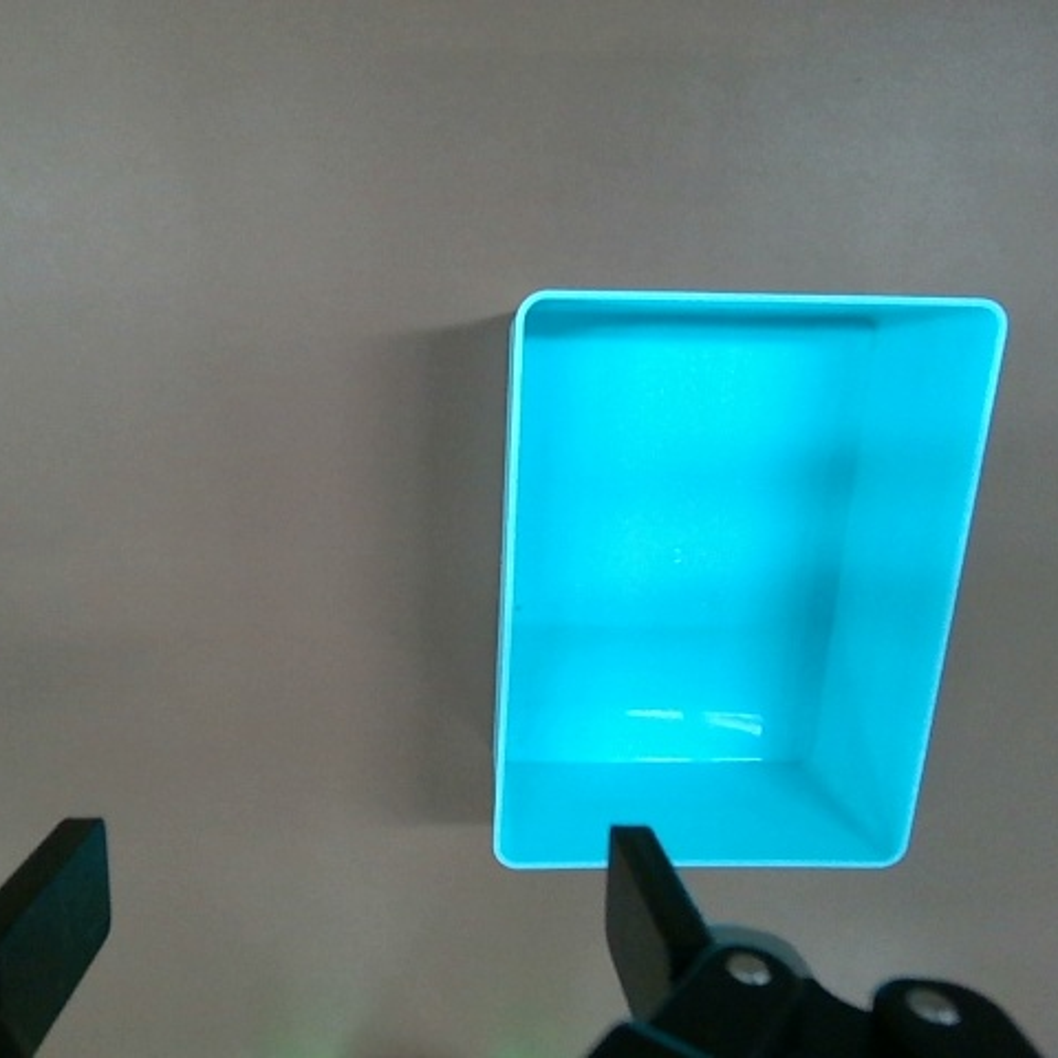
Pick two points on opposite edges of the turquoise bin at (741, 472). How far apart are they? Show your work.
True size ≈ 25.0 cm
Edge pixels: (503, 575), (955, 589)
Size in pixels = sqrt((955 - 503)^2 + (589 - 575)^2) = 452 px
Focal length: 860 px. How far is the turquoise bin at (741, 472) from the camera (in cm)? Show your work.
Distance = focal length * true size / size in pixels = 860 * 25.0 / 452 = 47.6 cm
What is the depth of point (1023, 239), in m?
0.491
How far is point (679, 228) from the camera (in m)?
0.488
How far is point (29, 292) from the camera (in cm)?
49.5
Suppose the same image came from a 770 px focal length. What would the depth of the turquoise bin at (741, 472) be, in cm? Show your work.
Distance = focal length * true size / size in pixels = 770 * 25.0 / 452 = 42.6 cm
